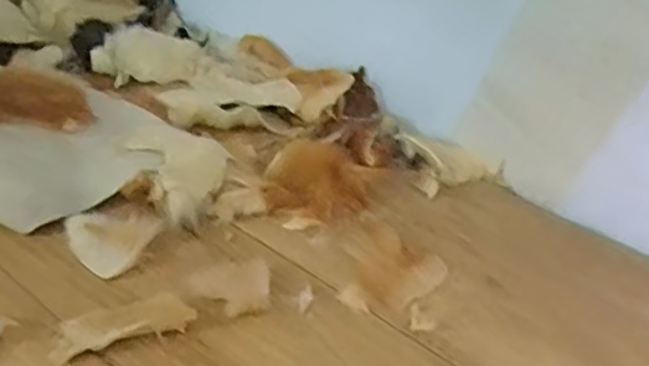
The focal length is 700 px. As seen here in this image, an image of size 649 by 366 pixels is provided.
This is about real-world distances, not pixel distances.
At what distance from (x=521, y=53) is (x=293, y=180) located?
32.5 cm

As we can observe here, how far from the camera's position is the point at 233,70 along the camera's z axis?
1066 millimetres

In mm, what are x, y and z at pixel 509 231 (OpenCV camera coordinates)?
(222, 58, 854)

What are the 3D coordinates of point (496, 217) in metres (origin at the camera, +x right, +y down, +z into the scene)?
(0.212, 0.043, 0.872)

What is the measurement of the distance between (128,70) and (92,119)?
0.161 metres

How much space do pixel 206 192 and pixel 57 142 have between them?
20.1 cm

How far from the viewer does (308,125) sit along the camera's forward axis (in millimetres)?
938

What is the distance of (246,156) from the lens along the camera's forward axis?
0.855 metres

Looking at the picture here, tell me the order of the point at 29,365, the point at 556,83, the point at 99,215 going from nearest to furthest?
the point at 29,365, the point at 99,215, the point at 556,83

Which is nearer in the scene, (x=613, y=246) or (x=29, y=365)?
(x=29, y=365)

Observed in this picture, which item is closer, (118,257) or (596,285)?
(118,257)

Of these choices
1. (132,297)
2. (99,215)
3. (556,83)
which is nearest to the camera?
(132,297)

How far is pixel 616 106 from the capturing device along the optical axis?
2.778 feet

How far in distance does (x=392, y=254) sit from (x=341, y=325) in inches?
4.88

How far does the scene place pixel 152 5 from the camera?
121.0 centimetres

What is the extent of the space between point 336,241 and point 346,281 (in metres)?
0.067

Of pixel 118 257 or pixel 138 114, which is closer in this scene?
pixel 118 257

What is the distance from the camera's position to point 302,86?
0.955 m

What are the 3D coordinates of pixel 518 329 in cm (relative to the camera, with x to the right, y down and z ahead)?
(18.9, 14.3, 69.2)

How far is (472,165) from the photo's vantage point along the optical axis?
94.0 centimetres

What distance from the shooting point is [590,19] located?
827mm

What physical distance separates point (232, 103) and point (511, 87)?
1.173ft

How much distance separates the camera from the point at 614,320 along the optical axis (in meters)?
0.733
